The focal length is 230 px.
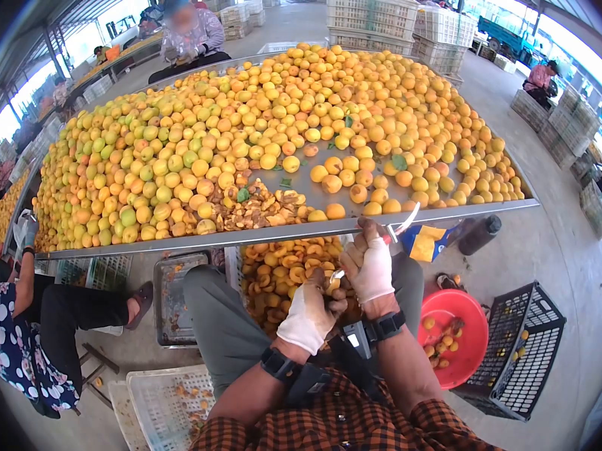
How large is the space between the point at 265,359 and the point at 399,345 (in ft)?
0.64

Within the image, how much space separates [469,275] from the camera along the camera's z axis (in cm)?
84.5

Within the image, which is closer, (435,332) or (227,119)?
(227,119)

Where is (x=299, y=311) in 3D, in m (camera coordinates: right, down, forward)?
(-0.003, 0.121, 0.309)

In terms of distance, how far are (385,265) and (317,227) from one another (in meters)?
0.15

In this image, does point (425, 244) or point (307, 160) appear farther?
point (425, 244)

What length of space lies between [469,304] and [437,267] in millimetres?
228

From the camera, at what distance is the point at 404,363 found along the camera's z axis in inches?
10.38

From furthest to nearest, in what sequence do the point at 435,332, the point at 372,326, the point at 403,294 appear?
1. the point at 435,332
2. the point at 403,294
3. the point at 372,326

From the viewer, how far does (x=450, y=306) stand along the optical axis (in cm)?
74.2

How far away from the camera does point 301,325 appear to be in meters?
0.30

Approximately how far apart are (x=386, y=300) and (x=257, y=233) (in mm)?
266

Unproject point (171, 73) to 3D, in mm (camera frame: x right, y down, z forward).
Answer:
(-1005, -1158, 1267)

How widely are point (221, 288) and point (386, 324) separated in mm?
339

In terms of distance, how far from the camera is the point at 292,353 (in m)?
0.28

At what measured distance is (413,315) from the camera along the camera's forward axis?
41.6cm

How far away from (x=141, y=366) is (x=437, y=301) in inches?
50.88

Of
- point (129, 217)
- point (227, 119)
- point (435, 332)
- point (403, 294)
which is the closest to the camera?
point (403, 294)

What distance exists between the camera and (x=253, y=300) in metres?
0.65

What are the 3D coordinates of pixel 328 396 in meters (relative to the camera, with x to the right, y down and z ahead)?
(0.040, 0.272, 0.292)

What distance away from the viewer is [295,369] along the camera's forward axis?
0.893 ft

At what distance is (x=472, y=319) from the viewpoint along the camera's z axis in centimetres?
67.4

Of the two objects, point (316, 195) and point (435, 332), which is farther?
point (435, 332)
